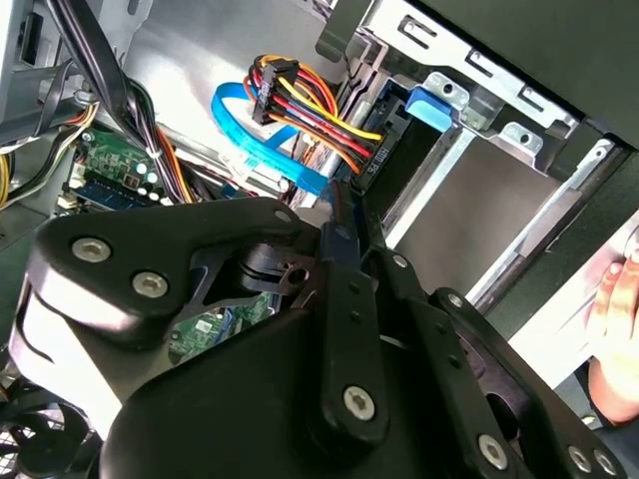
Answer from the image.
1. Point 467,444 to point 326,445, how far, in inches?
0.9
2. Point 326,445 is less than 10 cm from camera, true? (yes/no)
yes
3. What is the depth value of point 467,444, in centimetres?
6.6
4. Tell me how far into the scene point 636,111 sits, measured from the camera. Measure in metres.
0.126
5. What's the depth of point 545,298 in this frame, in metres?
0.160
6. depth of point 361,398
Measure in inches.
2.6
